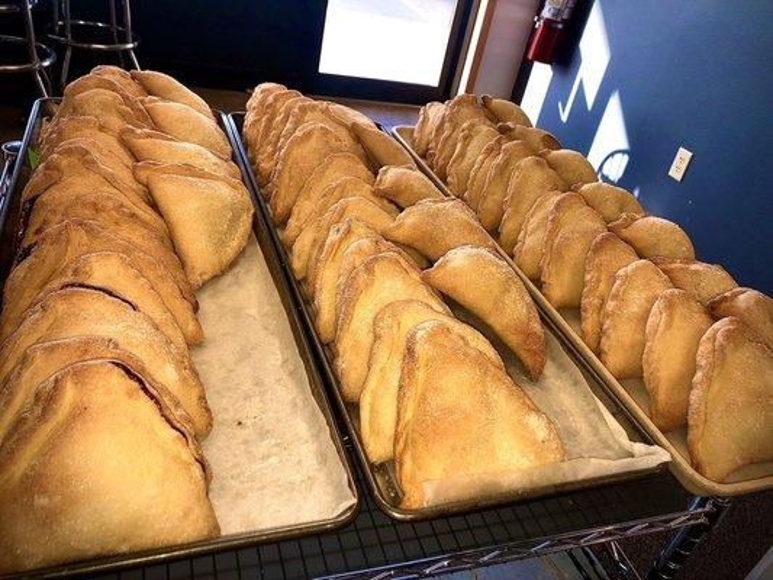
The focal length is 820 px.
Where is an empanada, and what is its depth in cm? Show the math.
Location: (463, 415)
Opposite edges: (403, 360), (527, 469)
Span in the image = √((527 - 403)² + (469 - 360)²) = 165 px
Real span ≈ 22.3 cm
Depth = focal length × real span / span in the image = 820 × 22.3 / 165 = 110.8 cm
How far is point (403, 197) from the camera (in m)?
1.562
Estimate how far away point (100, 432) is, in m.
0.960
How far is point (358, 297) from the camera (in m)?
1.252
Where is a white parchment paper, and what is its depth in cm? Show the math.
Location: (261, 409)
Opposite edges: (250, 238), (287, 525)
Span in the image = √((287 - 250)² + (525 - 238)²) = 289 px
Real span ≈ 42.3 cm
Depth = focal length × real span / span in the image = 820 × 42.3 / 289 = 120.0 cm
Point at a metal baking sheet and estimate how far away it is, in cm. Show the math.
Location: (348, 413)
Opposite edges: (231, 135), (557, 492)
Span in the image = √((557 - 231)² + (492 - 135)²) = 483 px
Real span ≈ 64.6 cm
Depth = focal length × real span / span in the image = 820 × 64.6 / 483 = 109.7 cm
